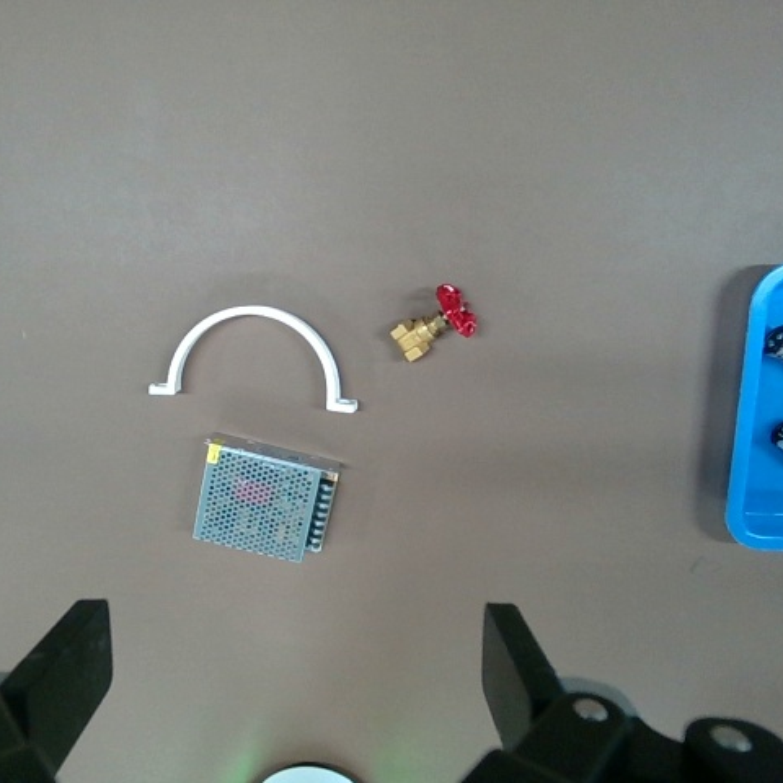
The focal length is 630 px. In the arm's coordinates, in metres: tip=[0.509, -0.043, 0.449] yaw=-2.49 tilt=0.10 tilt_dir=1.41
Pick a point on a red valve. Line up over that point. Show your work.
Red valve: pixel (459, 317)
Where the gripper would land: (359, 389)
Error right in the picture ≈ 0.090 m
Error up in the picture ≈ 0.068 m
Picture right, in the arm's axes = (cos(yaw), sin(yaw)) = (cos(-2.49), sin(-2.49)) = (-0.795, -0.606)
Picture up, in the arm's axes = (-sin(yaw), cos(yaw)) = (0.606, -0.795)
Move = error right × picture right + error up × picture up = 0.090 × (-0.795, -0.606) + 0.068 × (0.606, -0.795) = (-0.030, -0.109) m
Goal = tip + move = (0.509, -0.043) + (-0.030, -0.109) = (0.479, -0.152) m
Distance to move = √((-0.030)² + (-0.109)²) = 0.113 m
Lined up before moving (within 0.02 m)? 0.113 ≥ 0.02, so no
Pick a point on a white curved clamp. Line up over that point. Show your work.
White curved clamp: pixel (333, 384)
Where the gripper would land: (359, 389)
Error right in the picture ≈ -0.024 m
Error up in the picture ≈ 0.008 m
Picture right, in the arm's axes = (cos(yaw), sin(yaw)) = (cos(-2.49), sin(-2.49)) = (-0.795, -0.606)
Picture up, in the arm's axes = (-sin(yaw), cos(yaw)) = (0.606, -0.795)
Move = error right × picture right + error up × picture up = -0.024 × (-0.795, -0.606) + 0.008 × (0.606, -0.795) = (0.024, 0.008) m
Goal = tip + move = (0.509, -0.043) + (0.024, 0.008) = (0.533, -0.035) m
Distance to move = √(0.024² + 0.008²) = 0.025 m
Lined up before moving (within 0.02 m)? 0.025 ≥ 0.02, so no
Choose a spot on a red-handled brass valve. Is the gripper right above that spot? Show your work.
Red-handled brass valve: pixel (413, 335)
Where the gripper would land: (359, 389)
Error right in the picture ≈ 0.051 m
Error up in the picture ≈ 0.052 m
Picture right, in the arm's axes = (cos(yaw), sin(yaw)) = (cos(-2.49), sin(-2.49)) = (-0.795, -0.606)
Picture up, in the arm's axes = (-sin(yaw), cos(yaw)) = (0.606, -0.795)
Move = error right × picture right + error up × picture up = 0.051 × (-0.795, -0.606) + 0.052 × (0.606, -0.795) = (-0.009, -0.072) m
Goal = tip + move = (0.509, -0.043) + (-0.009, -0.072) = (0.500, -0.115) m
Distance to move = √((-0.009)² + (-0.072)²) = 0.073 m
Lined up (within 0.02 m)? 0.073 ≥ 0.02, so no
